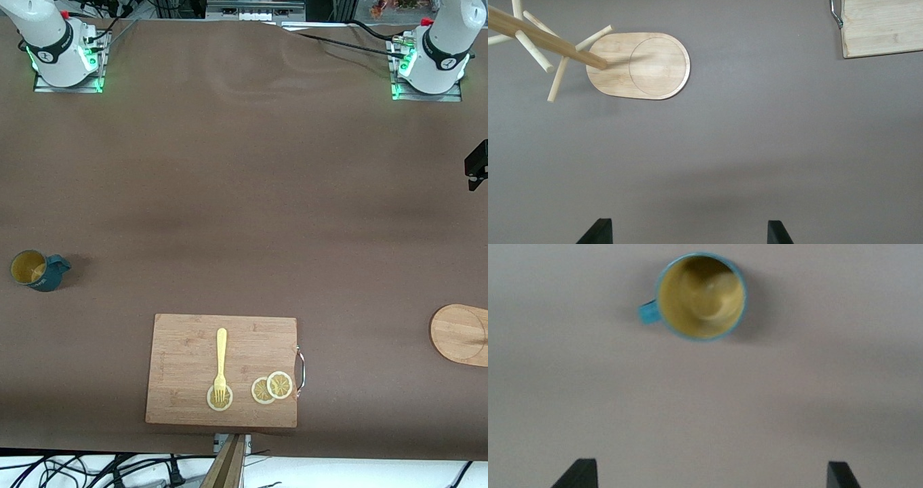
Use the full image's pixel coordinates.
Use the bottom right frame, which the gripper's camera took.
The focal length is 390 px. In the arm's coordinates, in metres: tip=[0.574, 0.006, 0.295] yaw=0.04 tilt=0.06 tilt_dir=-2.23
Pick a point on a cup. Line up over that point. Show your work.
Cup: at (701, 295)
Where the gripper would land: (739, 338)
Offset right in the picture ~ -0.043 m
Offset up in the picture ~ 0.050 m
Picture right, in the arm's axes = (cos(yaw), sin(yaw)) = (cos(0.04), sin(0.04)) = (0.999, 0.040)
Picture up, in the arm's axes = (-sin(yaw), cos(yaw)) = (-0.040, 0.999)
Move = offset right * picture right + offset up * picture up = -0.043 * (0.999, 0.040) + 0.050 * (-0.040, 0.999) = (-0.045, 0.048) m
Goal = tip + move = (0.574, 0.006) + (-0.045, 0.048) = (0.529, 0.054) m
Distance to move = sqrt((-0.045)**2 + 0.048**2) = 0.066 m
Lined up before moving (within 0.02 m)? 0.066 >= 0.02, so no
